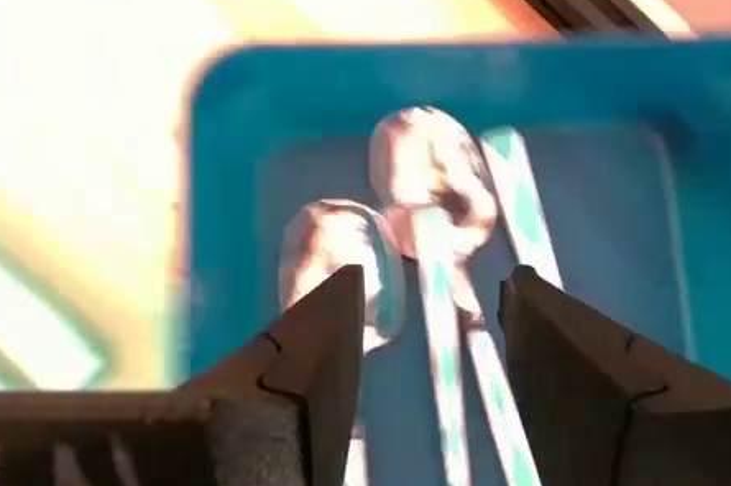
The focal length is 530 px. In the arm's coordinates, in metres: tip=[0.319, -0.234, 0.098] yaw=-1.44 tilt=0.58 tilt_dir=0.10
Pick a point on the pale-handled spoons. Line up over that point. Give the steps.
Pale-handled spoons: pixel (427, 243)
Where the gripper would land: (402, 305)
Error right in the picture ~ 0.010 m
Error up in the picture ~ 0.023 m
Picture right, in the arm's axes = (cos(yaw), sin(yaw)) = (cos(-1.44), sin(-1.44)) = (0.130, -0.991)
Picture up, in the arm's axes = (-sin(yaw), cos(yaw)) = (0.991, 0.130)
Move = error right * picture right + error up * picture up = 0.010 * (0.130, -0.991) + 0.023 * (0.991, 0.130) = (0.024, -0.007) m
Target = tip + move = (0.319, -0.234) + (0.024, -0.007) = (0.343, -0.241) m
Distance to move = sqrt(0.024**2 + (-0.007)**2) = 0.025 m
Lined up before moving (within 0.02 m)? 0.025 >= 0.02, so no
